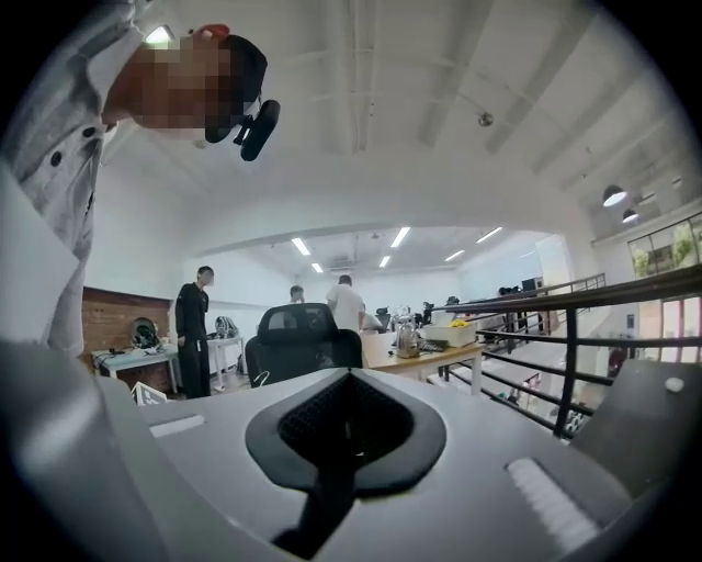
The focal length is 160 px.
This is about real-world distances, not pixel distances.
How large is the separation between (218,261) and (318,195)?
2519 mm

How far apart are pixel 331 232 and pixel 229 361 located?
3.348 meters

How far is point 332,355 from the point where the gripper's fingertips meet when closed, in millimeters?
613

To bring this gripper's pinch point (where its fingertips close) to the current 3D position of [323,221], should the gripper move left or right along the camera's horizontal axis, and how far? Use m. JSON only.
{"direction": "left", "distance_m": 0.356}

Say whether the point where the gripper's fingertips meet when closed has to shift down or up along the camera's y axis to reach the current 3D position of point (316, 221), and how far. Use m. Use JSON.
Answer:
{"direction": "up", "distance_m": 0.887}

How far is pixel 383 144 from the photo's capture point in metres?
2.188

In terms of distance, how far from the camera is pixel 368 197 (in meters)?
2.081

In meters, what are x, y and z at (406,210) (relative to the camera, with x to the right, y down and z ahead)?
(0.736, -1.022, 2.066)

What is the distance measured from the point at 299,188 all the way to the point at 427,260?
459.0cm

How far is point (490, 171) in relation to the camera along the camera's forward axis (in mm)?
2225

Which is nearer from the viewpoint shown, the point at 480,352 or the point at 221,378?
the point at 480,352

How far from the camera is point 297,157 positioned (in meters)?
2.157

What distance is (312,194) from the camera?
6.841ft

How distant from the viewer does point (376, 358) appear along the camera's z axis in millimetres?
1054

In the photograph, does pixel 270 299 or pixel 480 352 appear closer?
pixel 480 352

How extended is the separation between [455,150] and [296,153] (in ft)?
8.996

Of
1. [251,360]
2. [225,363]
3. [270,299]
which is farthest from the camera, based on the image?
[270,299]

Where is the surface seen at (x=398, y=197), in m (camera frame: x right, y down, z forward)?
(0.648, -1.228, 2.090)

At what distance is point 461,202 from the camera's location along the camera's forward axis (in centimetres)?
212.2

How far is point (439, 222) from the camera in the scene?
83.26 inches

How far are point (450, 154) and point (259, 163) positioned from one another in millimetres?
3194

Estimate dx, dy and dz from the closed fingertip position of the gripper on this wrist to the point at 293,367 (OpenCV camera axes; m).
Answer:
(-0.236, 0.285, 0.533)

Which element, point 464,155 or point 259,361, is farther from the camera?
point 464,155

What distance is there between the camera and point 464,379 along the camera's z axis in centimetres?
137.5

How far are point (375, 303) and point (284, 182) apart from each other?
4.234m

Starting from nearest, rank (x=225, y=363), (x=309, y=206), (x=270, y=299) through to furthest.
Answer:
1. (x=309, y=206)
2. (x=225, y=363)
3. (x=270, y=299)

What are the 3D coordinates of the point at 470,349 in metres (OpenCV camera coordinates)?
(0.779, 0.416, 0.925)
